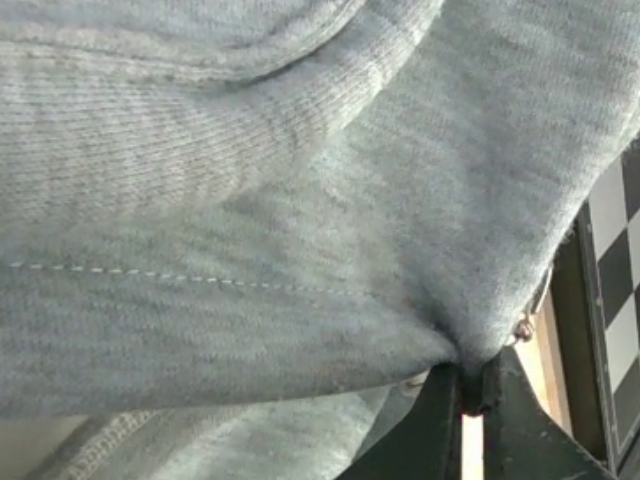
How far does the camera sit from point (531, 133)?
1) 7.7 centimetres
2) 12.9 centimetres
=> 2)
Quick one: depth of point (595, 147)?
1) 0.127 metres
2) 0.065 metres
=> 1)
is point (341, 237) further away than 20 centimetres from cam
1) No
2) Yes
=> 1)
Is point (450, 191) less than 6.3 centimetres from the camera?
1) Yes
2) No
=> 2)
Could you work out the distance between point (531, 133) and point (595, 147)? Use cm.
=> 1.1 centimetres
